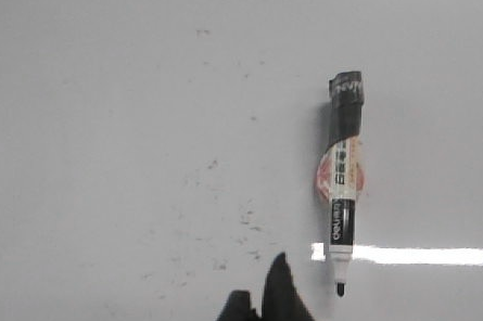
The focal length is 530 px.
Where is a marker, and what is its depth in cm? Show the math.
Pixel: (341, 176)
Endpoints: (340, 74), (340, 295)
Apparent span = 295 - 74 = 221 px
True span ≈ 13.4 cm
Distance from the camera = focal length * true span / apparent span = 530 * 13.4 / 221 = 32.1 cm
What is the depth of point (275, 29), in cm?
35.8
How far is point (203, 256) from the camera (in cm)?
33.9
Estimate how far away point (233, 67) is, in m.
0.355
